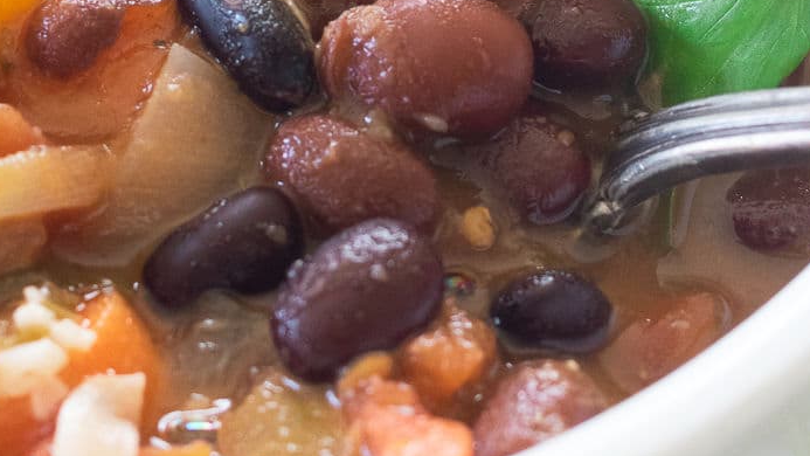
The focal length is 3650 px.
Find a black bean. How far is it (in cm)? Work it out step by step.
Position in the image: (357, 298)
Edges: (281, 353), (430, 246)
Size in pixels = √((430 - 281)² + (353 - 246)²) = 183 px
Real size ≈ 1.2 cm
Distance = focal length · real size / size in pixels = 3650 · 1.2 / 183 = 23.9 cm
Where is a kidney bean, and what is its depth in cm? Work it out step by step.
Position in the image: (431, 62)
Edges: (320, 46), (528, 77)
Size in pixels = √((528 - 320)² + (77 - 46)²) = 210 px
Real size ≈ 1.4 cm
Distance = focal length · real size / size in pixels = 3650 · 1.4 / 210 = 24.3 cm
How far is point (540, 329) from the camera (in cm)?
24.0
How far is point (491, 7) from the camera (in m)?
0.251
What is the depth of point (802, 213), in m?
0.245
